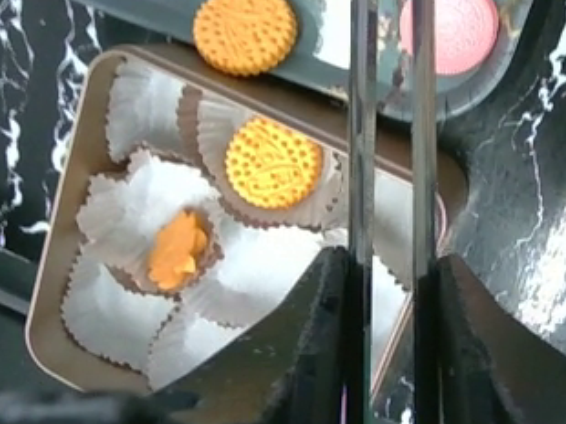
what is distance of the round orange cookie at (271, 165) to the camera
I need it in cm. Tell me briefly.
The depth is 36.5 centimeters.
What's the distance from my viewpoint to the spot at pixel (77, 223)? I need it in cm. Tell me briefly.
The spot at pixel (77, 223) sits about 40.0 centimeters away.
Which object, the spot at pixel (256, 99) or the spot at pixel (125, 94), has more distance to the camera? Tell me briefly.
The farther one is the spot at pixel (125, 94).
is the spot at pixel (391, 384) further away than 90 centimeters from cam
No
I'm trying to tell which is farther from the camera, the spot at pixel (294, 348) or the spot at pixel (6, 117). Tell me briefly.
The spot at pixel (6, 117) is the more distant one.
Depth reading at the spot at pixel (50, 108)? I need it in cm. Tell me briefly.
It's about 43.6 centimeters away.
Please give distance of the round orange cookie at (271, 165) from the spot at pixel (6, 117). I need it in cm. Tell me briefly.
Approximately 18.2 centimeters.
